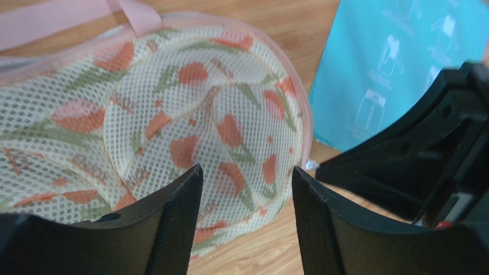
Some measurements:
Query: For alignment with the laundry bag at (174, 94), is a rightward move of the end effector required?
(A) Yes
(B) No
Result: (B) No
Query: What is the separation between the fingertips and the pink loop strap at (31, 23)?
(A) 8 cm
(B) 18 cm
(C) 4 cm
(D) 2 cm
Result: (B) 18 cm
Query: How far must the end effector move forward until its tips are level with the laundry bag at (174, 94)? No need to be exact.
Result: 5 cm
